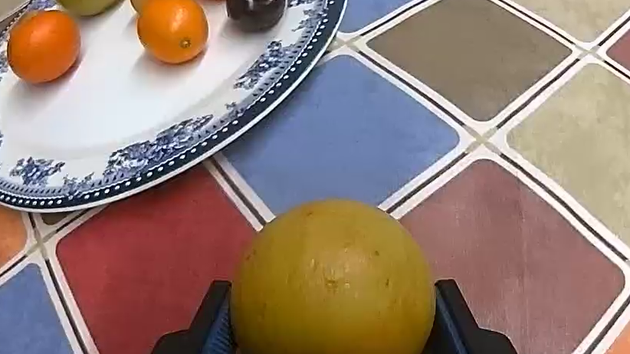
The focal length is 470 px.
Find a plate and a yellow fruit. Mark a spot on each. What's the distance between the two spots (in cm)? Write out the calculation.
Plate: at (123, 122), depth ~ 18.4 cm
Yellow fruit: at (332, 288), depth ~ 9.4 cm
Difference across the image ~ 9.7 cm
Depth difference = 18.4 - 9.4 = 9.0 cm
Total distance = sqrt(difference across the image**2 + depth difference**2) = sqrt(9.7**2 + 9.0**2) = 13.2 cm
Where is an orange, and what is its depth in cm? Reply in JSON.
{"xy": [42, 46], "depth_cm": 18.8}
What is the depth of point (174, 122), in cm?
17.6
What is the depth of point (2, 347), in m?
0.13
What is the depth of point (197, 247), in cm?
14.9
